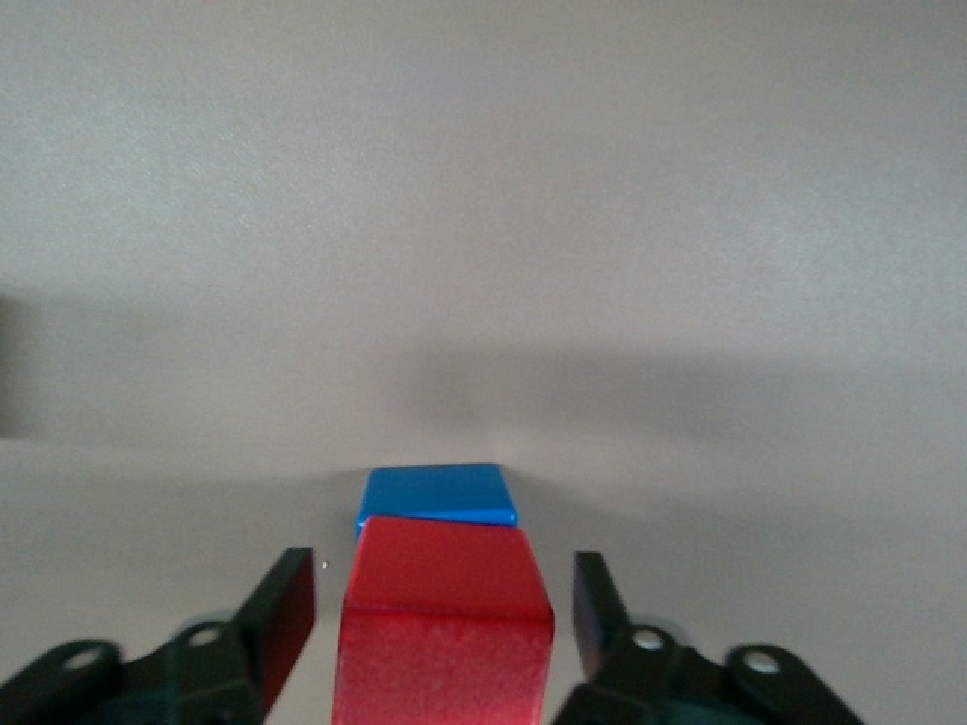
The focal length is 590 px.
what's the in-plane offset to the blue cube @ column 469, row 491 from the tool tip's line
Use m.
0.005 m to the right and 0.012 m up should do it.
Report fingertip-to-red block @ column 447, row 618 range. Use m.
About 0.030 m.
